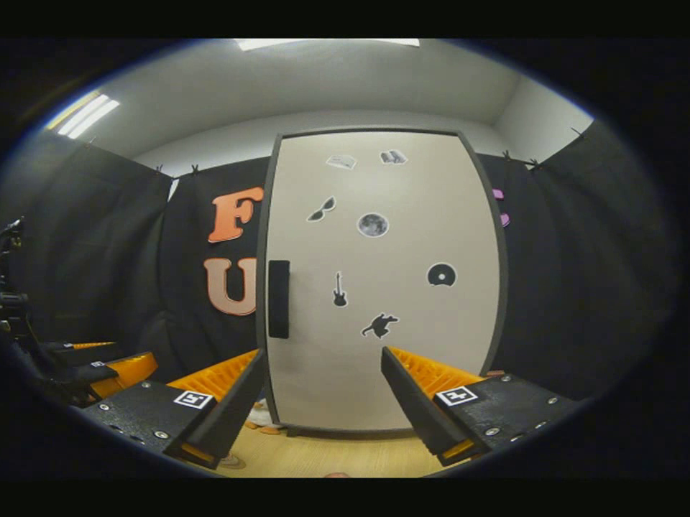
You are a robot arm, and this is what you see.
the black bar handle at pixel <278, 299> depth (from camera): 29.9 cm.
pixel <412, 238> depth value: 30.7 cm.
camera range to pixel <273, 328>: 29.5 cm.
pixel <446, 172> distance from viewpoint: 32.1 cm.
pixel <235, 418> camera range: 7.0 cm.
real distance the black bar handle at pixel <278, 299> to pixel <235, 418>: 23.4 cm.
